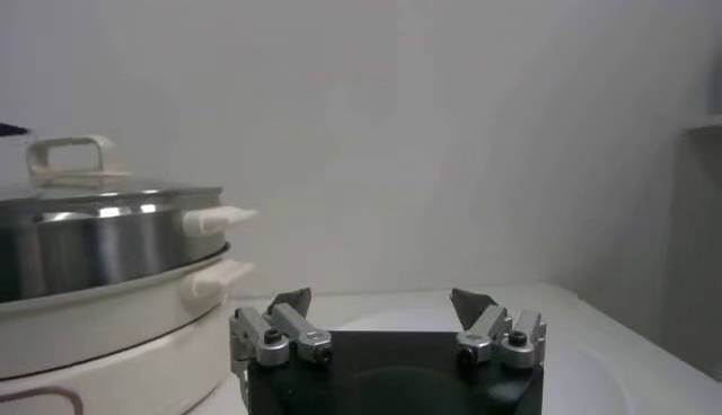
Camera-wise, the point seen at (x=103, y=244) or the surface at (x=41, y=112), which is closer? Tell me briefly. That would be the point seen at (x=103, y=244).
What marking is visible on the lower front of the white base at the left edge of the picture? A curved brownish outline
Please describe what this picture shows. The picture shows an open robotic gripper in front of a white surface and a plain pale wall, with a stacked, lidded pot in white and silver on the left.
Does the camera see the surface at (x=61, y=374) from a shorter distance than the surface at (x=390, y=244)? Yes.
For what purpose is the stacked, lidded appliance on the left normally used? Cooking or steaming food
